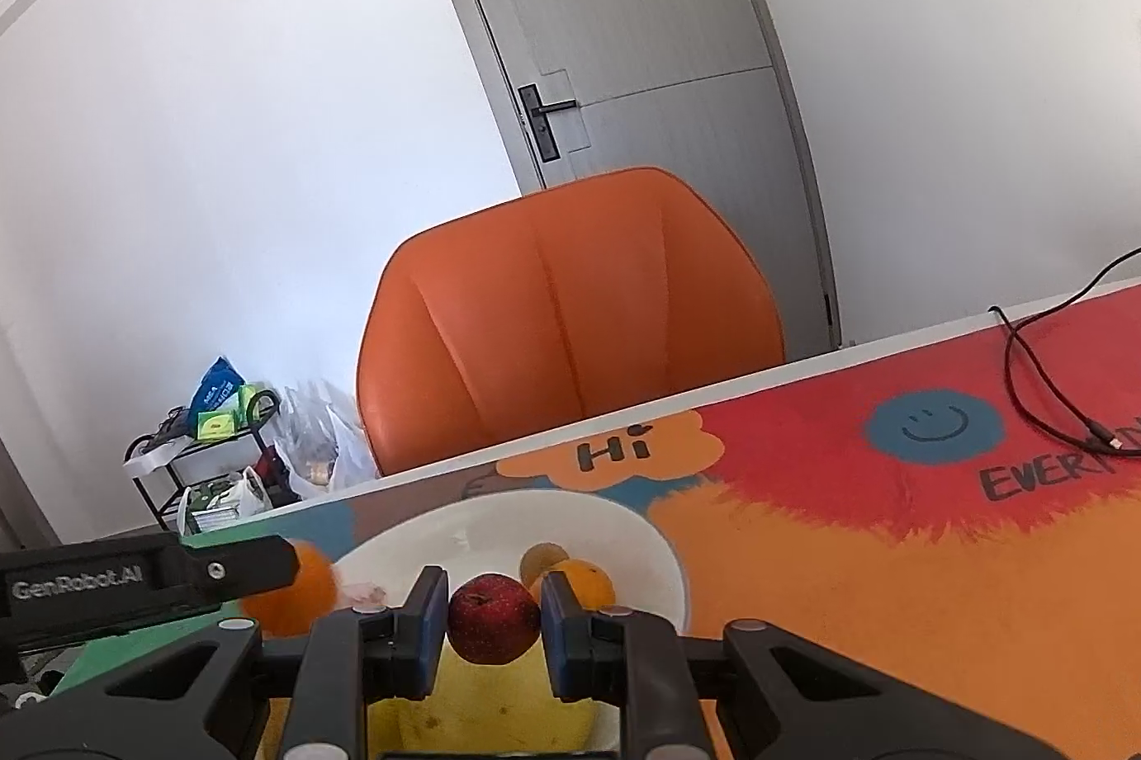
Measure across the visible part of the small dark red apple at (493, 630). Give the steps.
True size ≈ 1.9 cm
Endpoints: (493, 573), (493, 664)
Size in the image = 664 − 573 = 91 px
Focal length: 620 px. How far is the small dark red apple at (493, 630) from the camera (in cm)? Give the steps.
Depth = focal length × true size ÷ size in the image = 620 × 1.9 ÷ 91 = 12.9 cm
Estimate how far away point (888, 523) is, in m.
0.260
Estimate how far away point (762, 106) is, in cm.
150.9
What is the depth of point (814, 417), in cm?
36.8
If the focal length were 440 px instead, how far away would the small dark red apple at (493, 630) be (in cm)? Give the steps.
Depth = focal length × true size ÷ size in the image = 440 × 1.9 ÷ 91 = 9.2 cm
